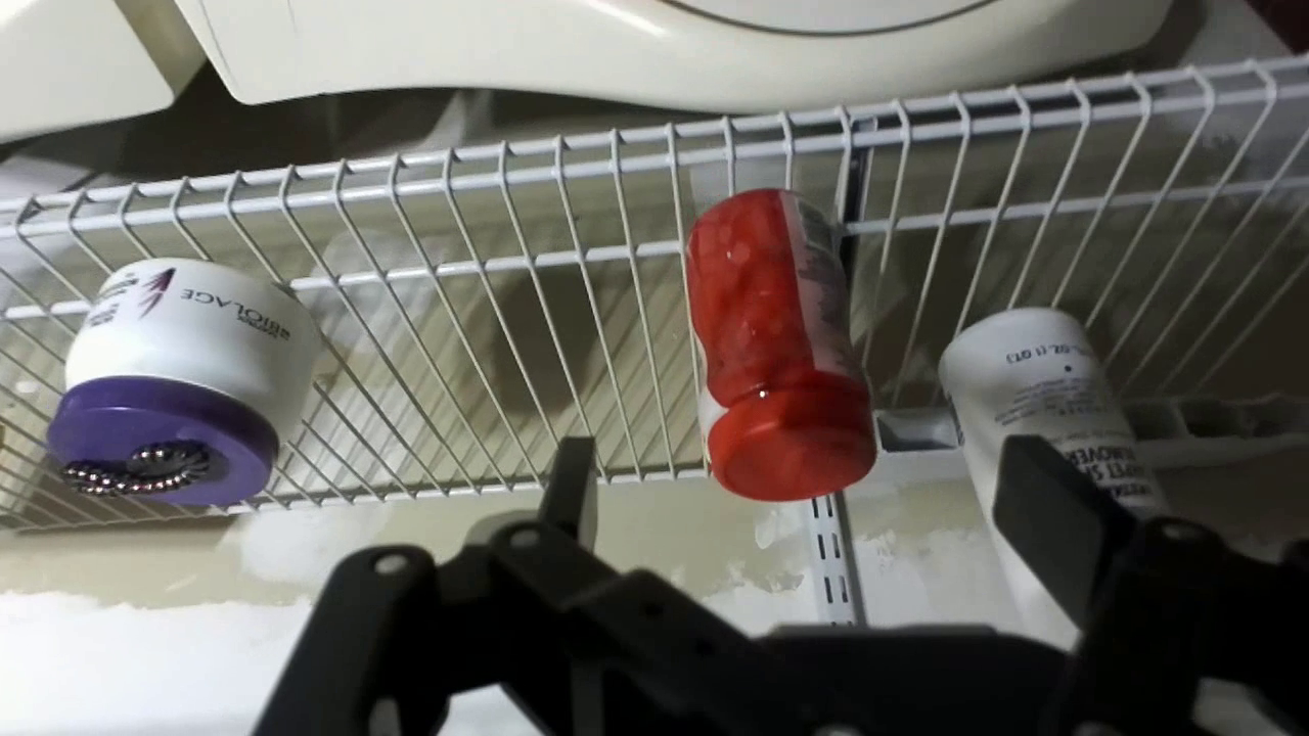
Q1. Is the bottle @ (783,392) small enough across to fit a 5.7 inches opening?
A1. yes

Q2. Actual length of the bottle @ (783,392), please. [inches] Reply in plain English.
A2. Approximately 5 inches.

Q3. the depth at the bottle @ (783,392) (inches)? Reply in plain English.
A3. The depth is 11 inches.

